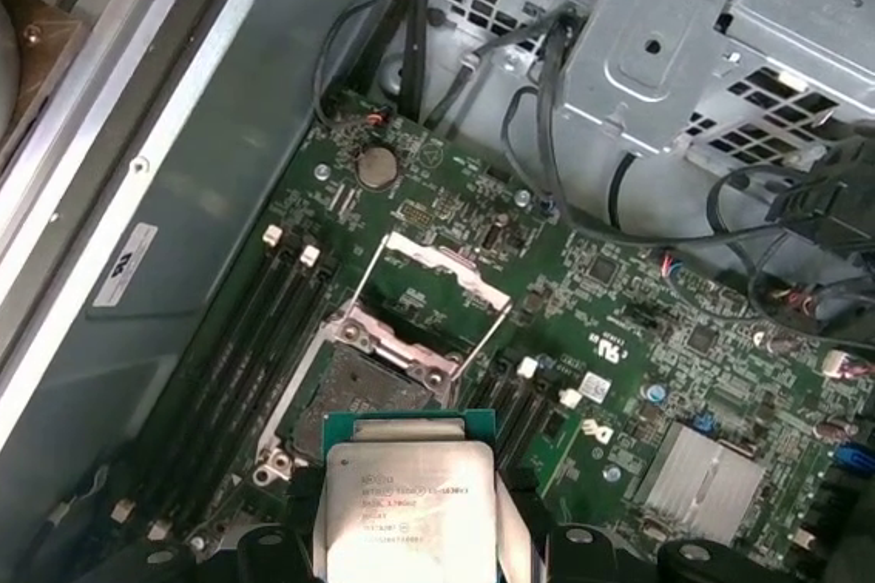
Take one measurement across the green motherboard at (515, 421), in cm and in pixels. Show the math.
True span ≈ 30.0 cm
Edges: (231, 277), (783, 558)
Span in the image = √((783 − 231)² + (558 − 277)²) = 619 px
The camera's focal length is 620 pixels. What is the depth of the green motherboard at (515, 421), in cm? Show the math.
Distance from the camera = focal length × true span ÷ span in the image = 620 × 30.0 ÷ 619 = 30.0 cm
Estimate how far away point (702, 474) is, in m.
0.28
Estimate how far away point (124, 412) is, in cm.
28.3
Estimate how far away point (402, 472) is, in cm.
15.5
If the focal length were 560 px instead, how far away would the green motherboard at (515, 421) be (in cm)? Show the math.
Distance from the camera = focal length × true span ÷ span in the image = 560 × 30.0 ÷ 619 = 27.1 cm
